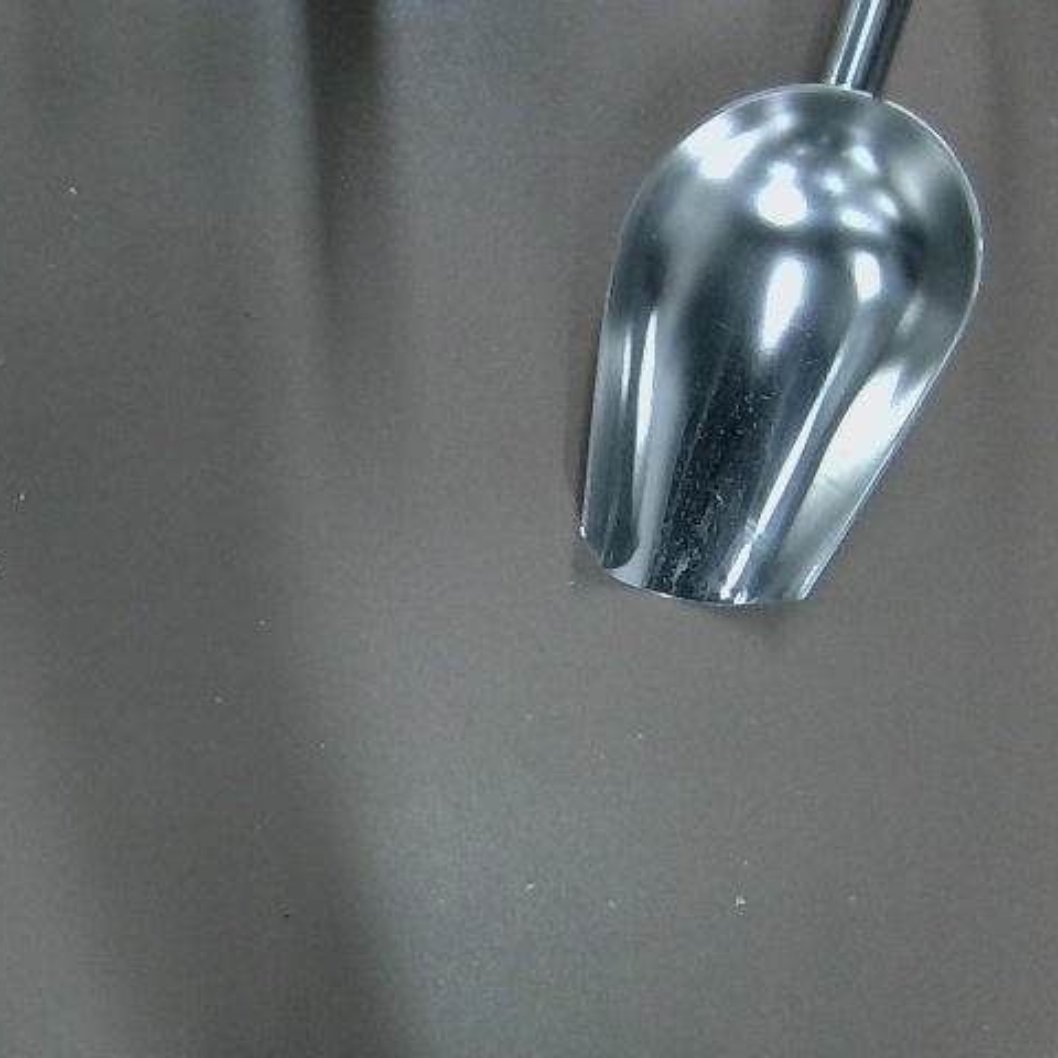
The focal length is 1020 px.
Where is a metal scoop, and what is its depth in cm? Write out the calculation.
Pixel: (772, 355)
Edge pixels: (629, 584), (887, 102)
Span in pixels = sqrt((887 - 629)^2 + (584 - 102)^2) = 547 px
Real span ≈ 14.7 cm
Distance = focal length * real span / span in pixels = 1020 * 14.7 / 547 = 27.4 cm
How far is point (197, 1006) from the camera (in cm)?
33.5
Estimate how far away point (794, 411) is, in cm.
28.7
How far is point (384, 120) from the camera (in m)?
0.311
